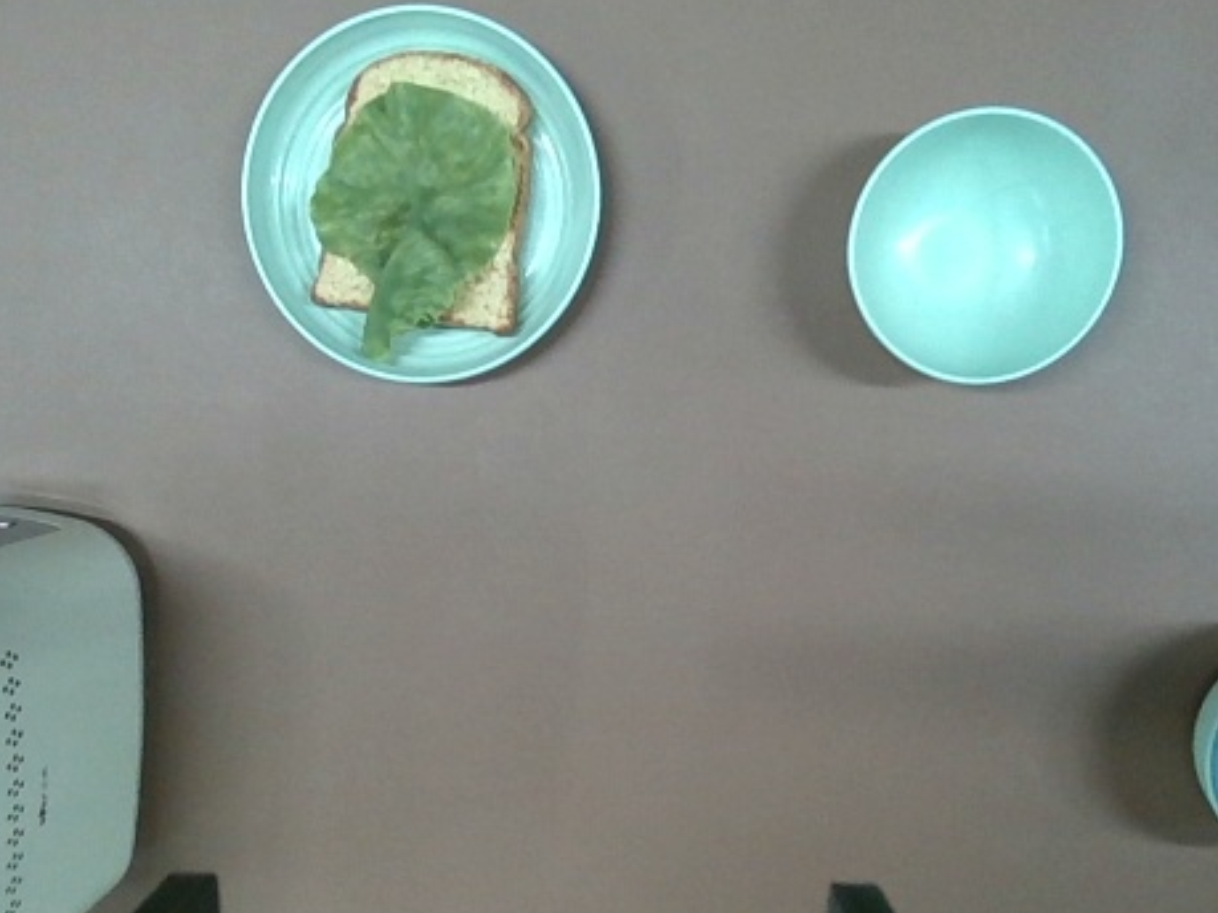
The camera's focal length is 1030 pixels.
The green bowl @ (985, 245) has a width of 13 cm.
